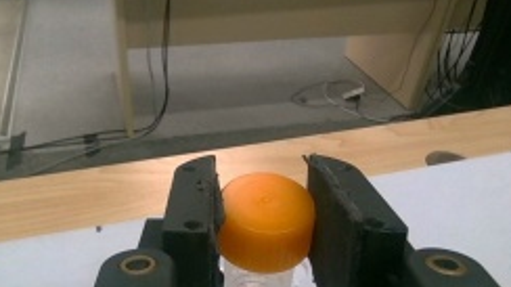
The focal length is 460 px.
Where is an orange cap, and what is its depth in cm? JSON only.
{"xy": [269, 204], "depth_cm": 9.0}
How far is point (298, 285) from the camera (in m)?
0.22
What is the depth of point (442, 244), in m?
0.34
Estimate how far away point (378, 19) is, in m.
1.57
